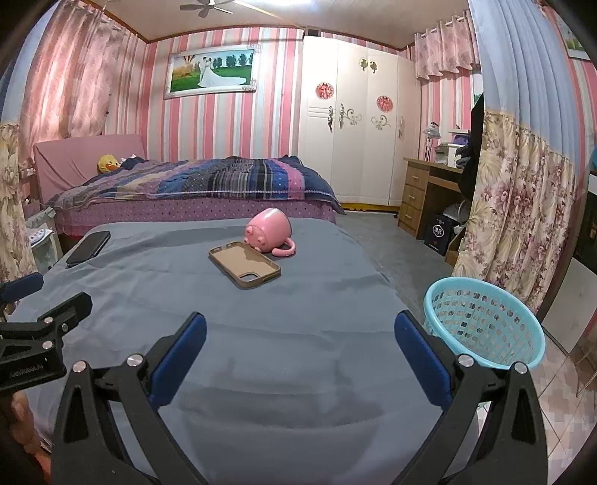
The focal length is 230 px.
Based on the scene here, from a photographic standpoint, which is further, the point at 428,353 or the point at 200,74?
the point at 200,74

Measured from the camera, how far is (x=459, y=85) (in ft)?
5.120

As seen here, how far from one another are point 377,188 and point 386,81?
1.406 metres

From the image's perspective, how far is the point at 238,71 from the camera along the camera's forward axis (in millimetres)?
2347

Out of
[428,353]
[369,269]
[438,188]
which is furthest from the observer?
[438,188]

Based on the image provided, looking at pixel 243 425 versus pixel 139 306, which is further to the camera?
pixel 139 306

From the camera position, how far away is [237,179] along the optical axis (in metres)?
1.176

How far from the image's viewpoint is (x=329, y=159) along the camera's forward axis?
97.03 inches

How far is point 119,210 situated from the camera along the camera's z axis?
41.76 inches

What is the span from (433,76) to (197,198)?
298.8 cm

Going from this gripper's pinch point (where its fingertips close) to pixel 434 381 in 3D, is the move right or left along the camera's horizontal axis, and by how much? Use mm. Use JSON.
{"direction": "right", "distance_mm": 48}

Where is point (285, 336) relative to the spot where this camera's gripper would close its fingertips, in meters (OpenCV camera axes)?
(-0.017, 0.068, 0.119)

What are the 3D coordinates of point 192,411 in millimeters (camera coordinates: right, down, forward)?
(-95, 148, 148)

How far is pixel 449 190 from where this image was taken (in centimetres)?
175.3

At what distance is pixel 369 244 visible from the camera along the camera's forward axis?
1.791m

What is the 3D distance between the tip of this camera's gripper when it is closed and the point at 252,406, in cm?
12.1

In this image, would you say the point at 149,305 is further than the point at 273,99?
No

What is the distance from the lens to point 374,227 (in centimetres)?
220.6

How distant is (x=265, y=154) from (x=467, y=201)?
8.131 feet

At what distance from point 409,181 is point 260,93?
2.185m

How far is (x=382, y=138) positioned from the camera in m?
2.420

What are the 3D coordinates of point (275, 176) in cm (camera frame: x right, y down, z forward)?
(-12.7, -37.0, 121.0)

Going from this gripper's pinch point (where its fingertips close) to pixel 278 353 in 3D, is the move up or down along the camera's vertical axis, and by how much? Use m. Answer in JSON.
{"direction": "down", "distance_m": 0.080}

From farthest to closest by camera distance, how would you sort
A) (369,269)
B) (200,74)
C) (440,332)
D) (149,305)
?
1. (200,74)
2. (369,269)
3. (149,305)
4. (440,332)

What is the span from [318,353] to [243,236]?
32.4cm

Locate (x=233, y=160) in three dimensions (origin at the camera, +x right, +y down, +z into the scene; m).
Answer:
(-0.722, -0.932, 2.345)

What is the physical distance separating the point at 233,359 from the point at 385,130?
9.376ft
